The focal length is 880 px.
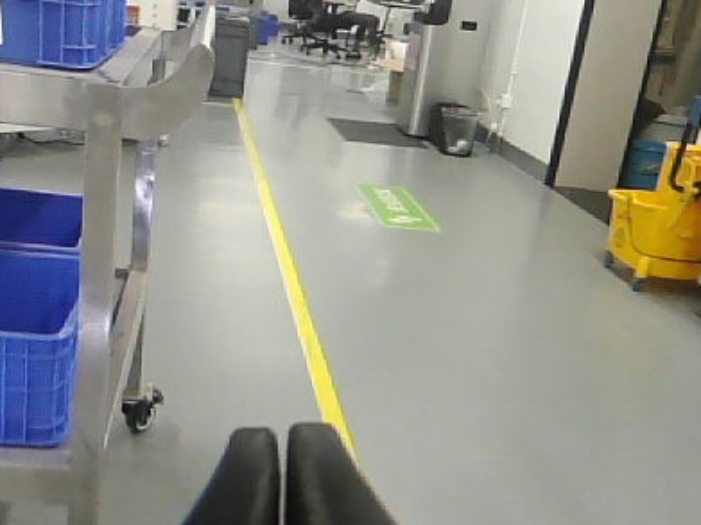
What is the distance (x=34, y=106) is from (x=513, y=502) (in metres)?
1.35

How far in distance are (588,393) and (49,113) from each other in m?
1.88

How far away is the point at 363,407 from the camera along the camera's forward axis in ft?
7.11

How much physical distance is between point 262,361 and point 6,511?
98.9 centimetres

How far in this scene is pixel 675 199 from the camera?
3.27 m

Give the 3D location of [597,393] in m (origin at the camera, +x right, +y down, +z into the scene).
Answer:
(0.667, 0.355, 2.459)

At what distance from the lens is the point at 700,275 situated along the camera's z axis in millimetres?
3196

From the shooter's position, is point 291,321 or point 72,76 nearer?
point 72,76

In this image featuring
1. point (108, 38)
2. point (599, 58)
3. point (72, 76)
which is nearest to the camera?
point (72, 76)

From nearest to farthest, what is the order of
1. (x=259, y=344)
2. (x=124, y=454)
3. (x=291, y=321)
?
(x=124, y=454) < (x=259, y=344) < (x=291, y=321)

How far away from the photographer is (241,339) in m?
2.58

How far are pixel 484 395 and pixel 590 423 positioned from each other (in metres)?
0.26

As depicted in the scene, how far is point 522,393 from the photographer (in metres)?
2.39

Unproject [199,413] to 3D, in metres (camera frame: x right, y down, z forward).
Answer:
(-0.361, 0.364, 2.107)

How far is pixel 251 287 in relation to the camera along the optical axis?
3.05 m

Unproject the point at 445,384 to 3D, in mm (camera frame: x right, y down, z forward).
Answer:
(251, 323, 2362)

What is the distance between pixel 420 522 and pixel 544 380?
856 millimetres

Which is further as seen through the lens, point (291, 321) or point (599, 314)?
point (599, 314)

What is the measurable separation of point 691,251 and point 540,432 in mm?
1421

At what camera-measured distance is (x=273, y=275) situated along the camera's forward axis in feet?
10.54

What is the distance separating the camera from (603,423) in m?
2.28

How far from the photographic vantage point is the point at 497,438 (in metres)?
2.12

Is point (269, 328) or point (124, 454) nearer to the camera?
point (124, 454)
